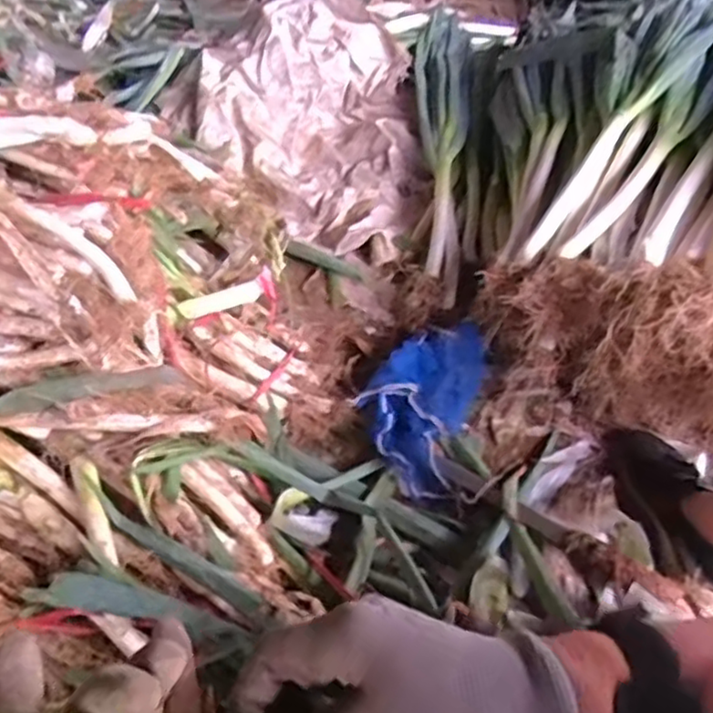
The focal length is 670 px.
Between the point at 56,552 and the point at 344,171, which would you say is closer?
the point at 56,552

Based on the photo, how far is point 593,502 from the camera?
0.811 m

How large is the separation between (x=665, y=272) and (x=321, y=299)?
0.539 metres

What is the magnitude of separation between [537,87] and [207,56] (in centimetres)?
68.1

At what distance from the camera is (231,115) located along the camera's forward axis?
1.341 meters

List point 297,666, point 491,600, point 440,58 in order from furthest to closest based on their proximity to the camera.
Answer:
1. point 440,58
2. point 491,600
3. point 297,666

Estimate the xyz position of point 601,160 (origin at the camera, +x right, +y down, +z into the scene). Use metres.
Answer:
(0.397, -0.319, 1.089)

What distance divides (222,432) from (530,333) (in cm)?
44.5

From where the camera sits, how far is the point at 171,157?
105.2cm

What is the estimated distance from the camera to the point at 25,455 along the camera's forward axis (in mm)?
737

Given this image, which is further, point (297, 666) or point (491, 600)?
point (491, 600)

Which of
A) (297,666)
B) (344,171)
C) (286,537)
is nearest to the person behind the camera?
(297,666)

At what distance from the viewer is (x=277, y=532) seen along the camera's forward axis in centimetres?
79.6

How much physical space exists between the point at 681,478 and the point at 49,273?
752 millimetres

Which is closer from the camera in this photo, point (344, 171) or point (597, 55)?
point (597, 55)

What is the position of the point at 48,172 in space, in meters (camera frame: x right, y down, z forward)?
(-0.396, -0.236, 0.863)

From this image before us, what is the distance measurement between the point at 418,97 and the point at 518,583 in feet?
3.691

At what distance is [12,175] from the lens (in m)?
0.878

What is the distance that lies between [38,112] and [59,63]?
0.826 metres

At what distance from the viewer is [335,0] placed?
1.542 metres

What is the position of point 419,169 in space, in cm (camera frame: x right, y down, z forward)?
(12.9, -38.1, 136.4)

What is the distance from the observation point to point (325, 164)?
1408mm

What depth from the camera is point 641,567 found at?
2.435 ft
